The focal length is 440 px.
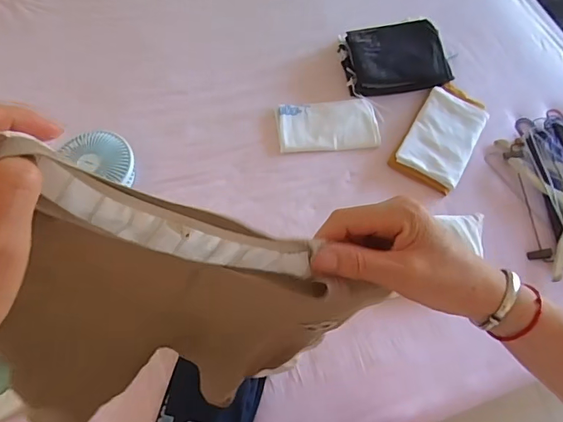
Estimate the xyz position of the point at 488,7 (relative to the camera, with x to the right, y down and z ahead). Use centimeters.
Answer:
(63.9, -62.9, 134.3)

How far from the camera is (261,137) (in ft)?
3.570

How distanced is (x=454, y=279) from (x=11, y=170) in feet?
0.825

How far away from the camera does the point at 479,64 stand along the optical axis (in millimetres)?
1245

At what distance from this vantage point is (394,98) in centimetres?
112.8

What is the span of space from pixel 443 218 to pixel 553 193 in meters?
0.257

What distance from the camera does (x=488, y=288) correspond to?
0.905 ft

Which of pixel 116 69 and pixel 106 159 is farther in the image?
pixel 116 69

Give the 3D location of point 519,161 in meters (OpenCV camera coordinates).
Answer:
(0.566, -0.117, 1.032)

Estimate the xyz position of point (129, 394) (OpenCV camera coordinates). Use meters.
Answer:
(-0.285, 0.343, 0.815)

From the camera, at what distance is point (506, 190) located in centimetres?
102.0

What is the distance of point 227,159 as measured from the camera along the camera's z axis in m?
1.067

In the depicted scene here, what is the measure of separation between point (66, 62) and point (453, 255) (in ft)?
4.053

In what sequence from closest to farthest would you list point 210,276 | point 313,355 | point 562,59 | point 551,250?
point 210,276, point 313,355, point 551,250, point 562,59

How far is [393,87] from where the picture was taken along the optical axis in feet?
3.688

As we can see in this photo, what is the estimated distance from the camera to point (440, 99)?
1078 millimetres

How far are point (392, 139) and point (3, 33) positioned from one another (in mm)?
1071

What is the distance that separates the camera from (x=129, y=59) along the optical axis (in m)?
1.226

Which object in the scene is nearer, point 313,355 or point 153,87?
point 313,355

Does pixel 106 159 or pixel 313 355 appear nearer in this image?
pixel 313 355

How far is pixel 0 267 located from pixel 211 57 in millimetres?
1126

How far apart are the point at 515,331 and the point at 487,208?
2.604 ft

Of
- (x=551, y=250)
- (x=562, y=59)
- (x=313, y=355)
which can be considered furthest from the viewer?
(x=562, y=59)
